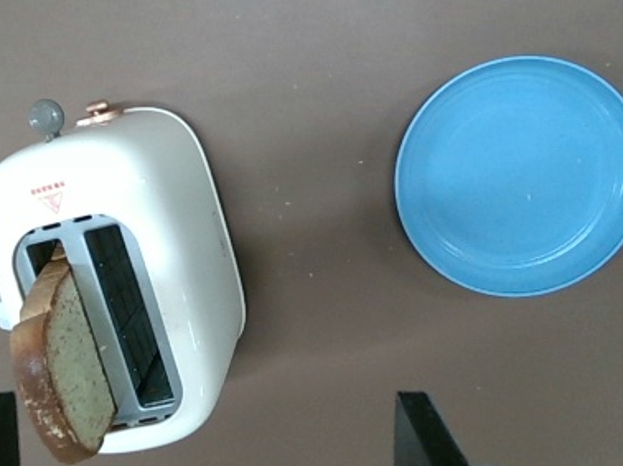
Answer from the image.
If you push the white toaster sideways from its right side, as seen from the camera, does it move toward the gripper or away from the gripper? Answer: Away from the gripper
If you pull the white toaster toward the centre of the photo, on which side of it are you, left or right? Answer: Right
